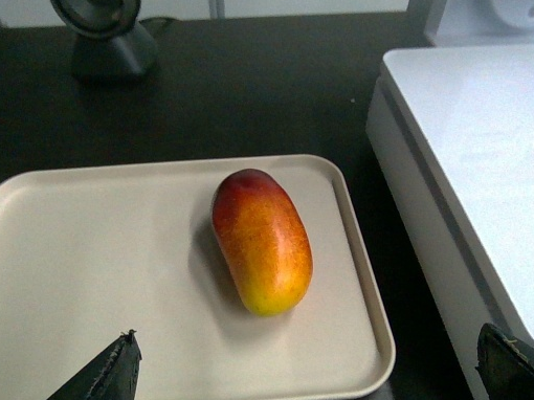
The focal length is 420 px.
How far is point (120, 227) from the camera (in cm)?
34.4
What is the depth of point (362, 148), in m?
0.41
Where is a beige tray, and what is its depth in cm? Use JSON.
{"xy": [81, 256], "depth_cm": 32.6}
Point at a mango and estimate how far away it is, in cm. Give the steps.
Pixel: (260, 229)
Edges: (223, 256), (303, 224)
Span in pixels = sqrt((303 - 223)**2 + (256 - 224)**2) = 86 px
True span ~ 5.7 cm
Distance = focal length * true span / span in pixels = 420 * 5.7 / 86 = 27.8 cm
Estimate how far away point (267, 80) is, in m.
0.50
